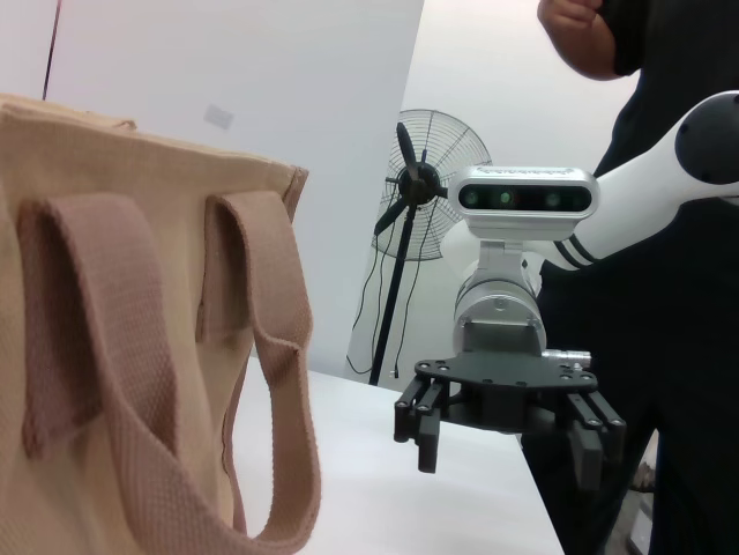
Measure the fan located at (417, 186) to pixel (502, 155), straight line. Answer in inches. 13 in
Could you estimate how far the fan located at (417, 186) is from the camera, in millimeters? 2592 mm
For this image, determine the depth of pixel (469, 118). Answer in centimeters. 257 cm
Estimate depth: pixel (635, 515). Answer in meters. 2.40 m
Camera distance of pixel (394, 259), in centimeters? 285 cm
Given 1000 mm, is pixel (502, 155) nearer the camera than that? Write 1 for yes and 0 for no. 0
